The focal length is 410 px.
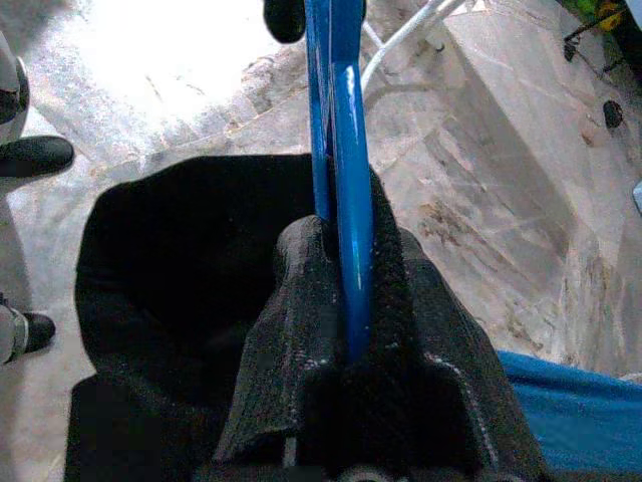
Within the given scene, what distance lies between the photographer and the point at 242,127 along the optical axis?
0.941 m

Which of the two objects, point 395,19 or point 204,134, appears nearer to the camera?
point 204,134

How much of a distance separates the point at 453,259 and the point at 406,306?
3.864ft

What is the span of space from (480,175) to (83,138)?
1103mm

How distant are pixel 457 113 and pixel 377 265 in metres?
1.378

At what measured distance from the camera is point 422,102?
1.239 meters

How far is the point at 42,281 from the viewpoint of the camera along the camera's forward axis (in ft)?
2.288

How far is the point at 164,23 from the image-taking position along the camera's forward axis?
0.903 meters

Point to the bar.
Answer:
(345, 181)

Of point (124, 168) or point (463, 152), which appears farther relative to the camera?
point (463, 152)

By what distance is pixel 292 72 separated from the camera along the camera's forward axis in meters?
1.035

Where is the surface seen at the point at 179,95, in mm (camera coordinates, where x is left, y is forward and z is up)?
(304, 885, 302)

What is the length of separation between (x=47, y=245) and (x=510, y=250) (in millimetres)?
1240

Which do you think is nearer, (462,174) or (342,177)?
(342,177)

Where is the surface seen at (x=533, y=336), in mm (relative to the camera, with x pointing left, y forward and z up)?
(-674, 1288, -320)

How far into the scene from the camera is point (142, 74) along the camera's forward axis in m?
0.858

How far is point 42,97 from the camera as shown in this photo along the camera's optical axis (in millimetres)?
764

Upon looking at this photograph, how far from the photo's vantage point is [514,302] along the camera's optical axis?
4.179ft

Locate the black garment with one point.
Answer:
(170,262)
